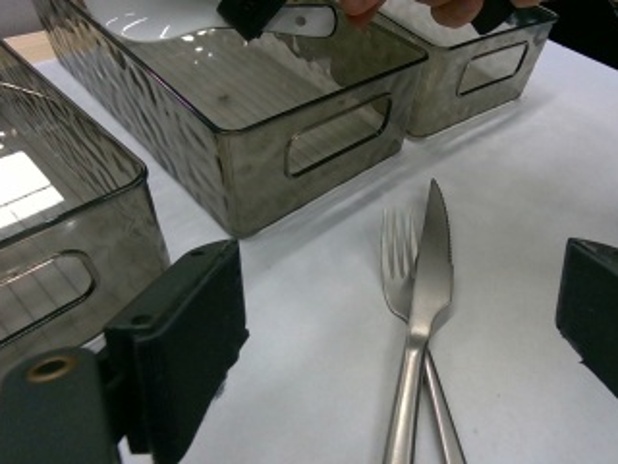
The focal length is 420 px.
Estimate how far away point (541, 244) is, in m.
0.28
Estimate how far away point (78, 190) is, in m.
0.25
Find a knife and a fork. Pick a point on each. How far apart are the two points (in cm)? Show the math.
Knife: at (140, 20), depth ~ 22.0 cm
Fork: at (398, 236), depth ~ 26.3 cm
Gap in the image plane ~ 18.1 cm
Depth gap = 26.3 - 22.0 = 4.3 cm
Total distance = sqrt(gap in the image plane**2 + depth gap**2) = sqrt(18.1**2 + 4.3**2) = 18.6 cm
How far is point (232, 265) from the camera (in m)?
0.09
